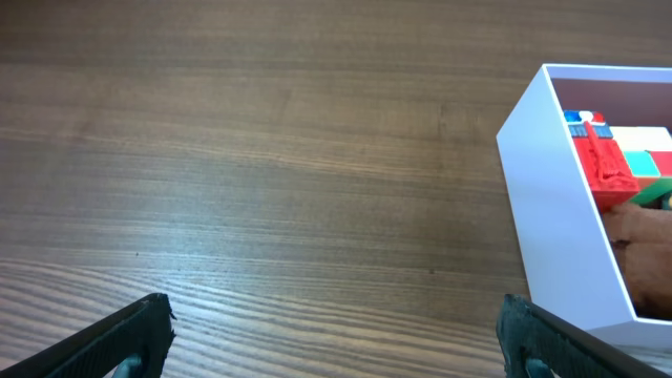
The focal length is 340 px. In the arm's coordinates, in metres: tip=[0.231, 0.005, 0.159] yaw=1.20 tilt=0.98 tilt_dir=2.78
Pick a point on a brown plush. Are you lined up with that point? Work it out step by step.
Brown plush: pixel (637, 226)
Spot straight below the gripper: (336, 356)
Error right in the image ≈ 0.206 m
Error up in the image ≈ 0.077 m
Image right, in the arm's axes = (cos(yaw), sin(yaw)) = (cos(1.20), sin(1.20)) = (0.362, 0.932)
Image up, in the arm's axes = (-sin(yaw), cos(yaw)) = (-0.932, 0.362)
Move = error right × image right + error up × image up = 0.206 × (0.362, 0.932) + 0.077 × (-0.932, 0.362) = (0.003, 0.220) m
Goal = tip + move = (0.231, 0.005) + (0.003, 0.220) = (0.234, 0.225) m
Length of the move = √(0.003² + 0.220²) = 0.220 m
Lined up (within 0.02 m)? 0.220 ≥ 0.02, so no
